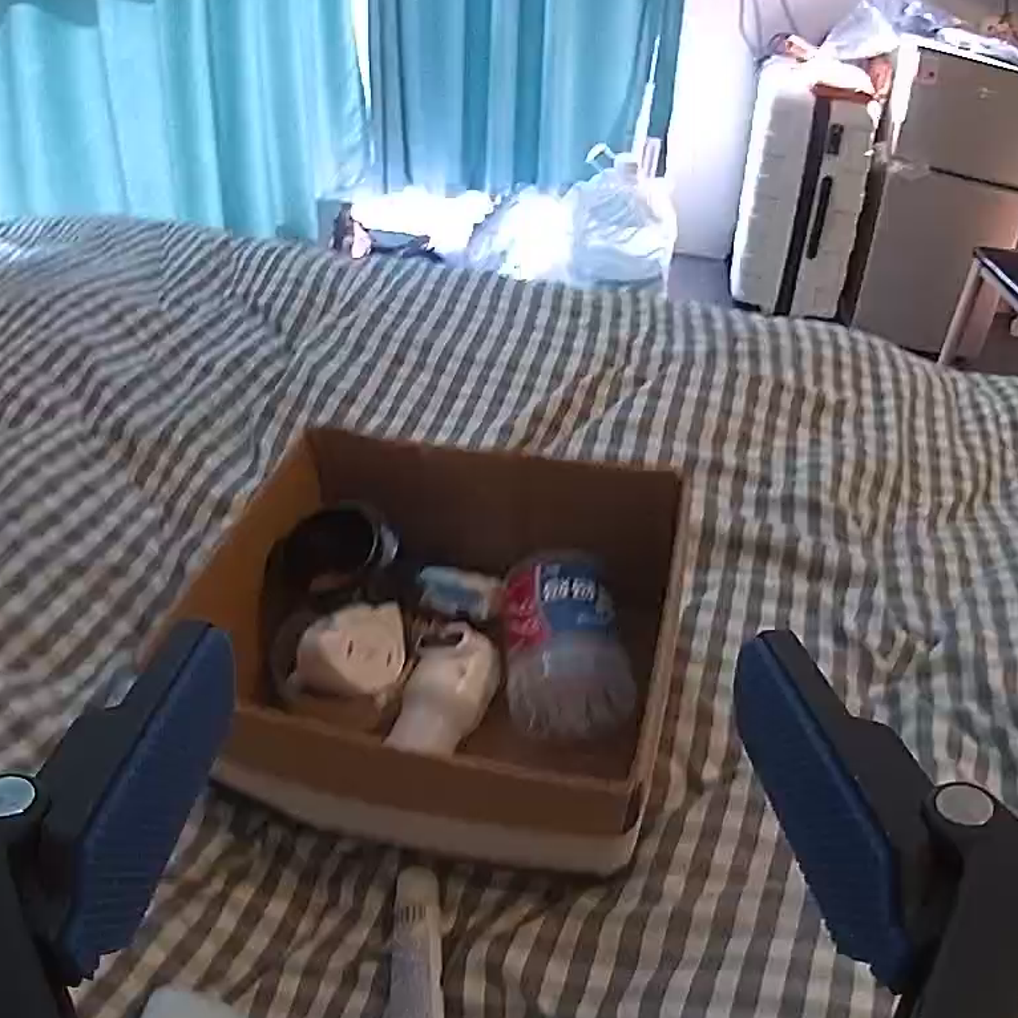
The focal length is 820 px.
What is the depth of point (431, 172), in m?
2.520
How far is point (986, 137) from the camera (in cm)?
160.6
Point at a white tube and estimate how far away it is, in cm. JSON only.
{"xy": [419, 981], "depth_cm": 29.1}
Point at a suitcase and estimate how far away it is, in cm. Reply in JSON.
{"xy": [802, 210], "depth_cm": 181.5}
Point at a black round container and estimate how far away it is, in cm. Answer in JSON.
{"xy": [336, 549], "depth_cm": 41.7}
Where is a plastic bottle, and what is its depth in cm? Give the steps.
Location: (569, 642)
Edges: (505, 655), (620, 641)
Size in pixels = sqrt((620 - 505)^2 + (655 - 641)^2) = 116 px
True size: about 5.7 cm
Distance = focal length * true size / size in pixels = 820 * 5.7 / 116 = 40.3 cm
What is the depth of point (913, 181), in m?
1.705
